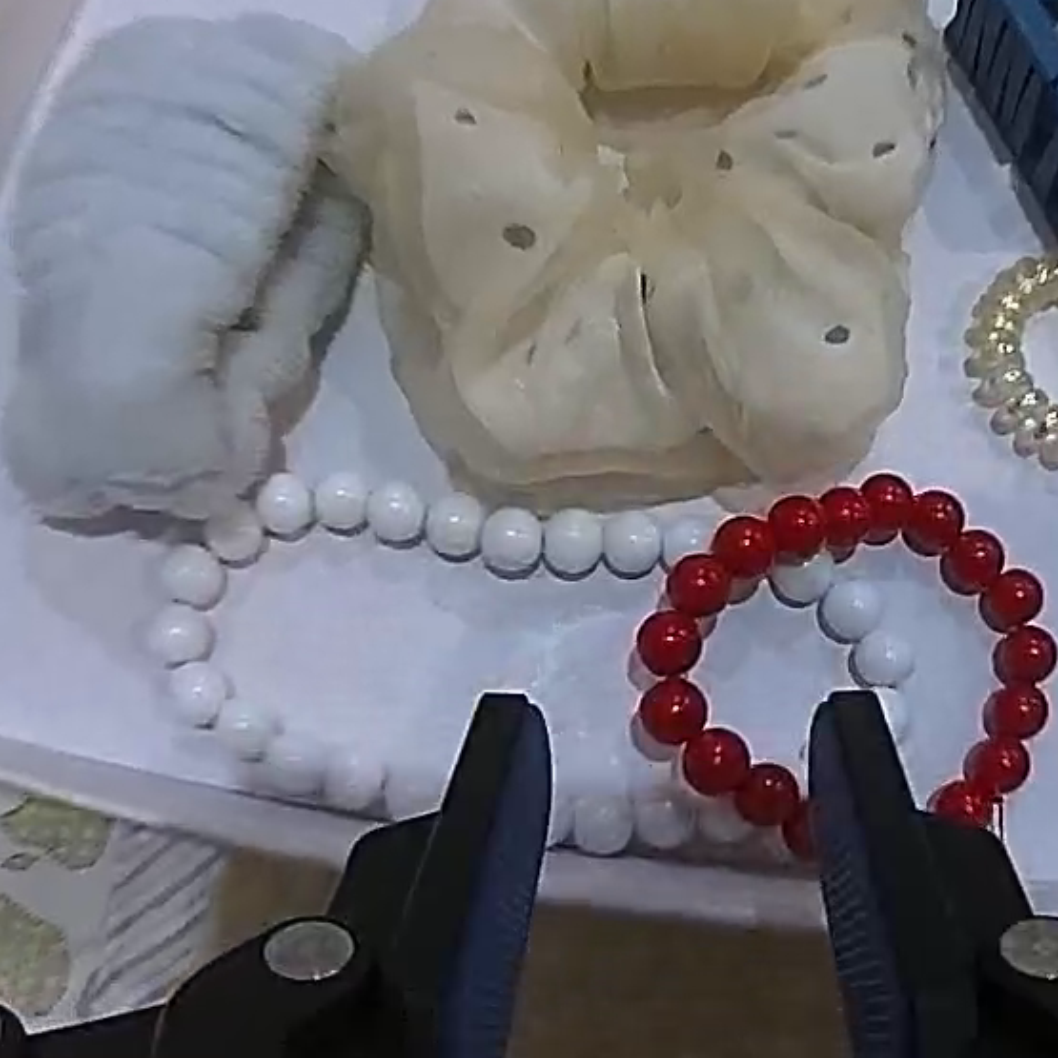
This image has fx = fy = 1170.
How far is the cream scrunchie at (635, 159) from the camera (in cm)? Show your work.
Physical span ≈ 9.1 cm
Edge pixels: (333, 161), (924, 188)
Span in pixels = sqrt((924 - 333)^2 + (188 - 161)^2) = 592 px
Depth = focal length * physical span / span in pixels = 1170 * 9.1 / 592 = 18.0 cm
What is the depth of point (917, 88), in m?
0.198
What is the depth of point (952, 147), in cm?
22.2
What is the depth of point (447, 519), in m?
0.177
